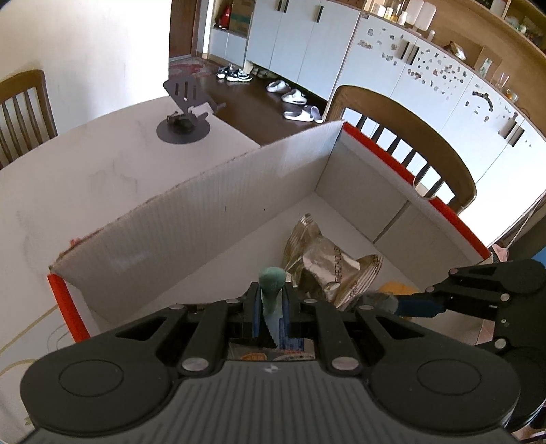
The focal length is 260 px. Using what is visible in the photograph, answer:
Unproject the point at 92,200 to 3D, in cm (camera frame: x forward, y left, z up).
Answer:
(25.3, 21.5, 3.3)

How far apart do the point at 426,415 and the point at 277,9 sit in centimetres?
238.6

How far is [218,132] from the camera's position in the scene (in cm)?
36.8

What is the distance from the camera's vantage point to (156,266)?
0.584ft

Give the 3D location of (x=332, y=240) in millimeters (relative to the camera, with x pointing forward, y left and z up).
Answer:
(288, -71, -15)

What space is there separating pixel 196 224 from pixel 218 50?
2.882 metres

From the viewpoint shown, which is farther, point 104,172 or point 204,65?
point 204,65

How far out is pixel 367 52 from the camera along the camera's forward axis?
1349 mm

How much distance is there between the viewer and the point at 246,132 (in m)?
1.681

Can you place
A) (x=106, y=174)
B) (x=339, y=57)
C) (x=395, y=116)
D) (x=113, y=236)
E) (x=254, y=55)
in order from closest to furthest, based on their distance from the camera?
(x=113, y=236) < (x=106, y=174) < (x=395, y=116) < (x=339, y=57) < (x=254, y=55)

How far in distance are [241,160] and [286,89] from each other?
2.238m

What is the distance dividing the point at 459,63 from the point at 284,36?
1.390 m

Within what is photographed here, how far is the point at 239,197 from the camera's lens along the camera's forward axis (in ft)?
0.672

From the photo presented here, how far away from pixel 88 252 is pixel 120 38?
1066 mm

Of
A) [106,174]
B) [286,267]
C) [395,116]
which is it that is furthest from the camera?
[395,116]

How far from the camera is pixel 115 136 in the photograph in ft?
1.061

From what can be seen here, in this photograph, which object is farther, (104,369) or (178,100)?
(178,100)

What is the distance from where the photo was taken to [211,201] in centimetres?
18.0

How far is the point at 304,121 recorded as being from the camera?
1.915 m

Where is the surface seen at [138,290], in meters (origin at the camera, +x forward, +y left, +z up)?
(0.177, 0.104, -0.049)

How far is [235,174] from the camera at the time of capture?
179mm

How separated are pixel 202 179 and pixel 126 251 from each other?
0.220 ft

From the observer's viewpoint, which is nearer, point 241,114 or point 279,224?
point 279,224
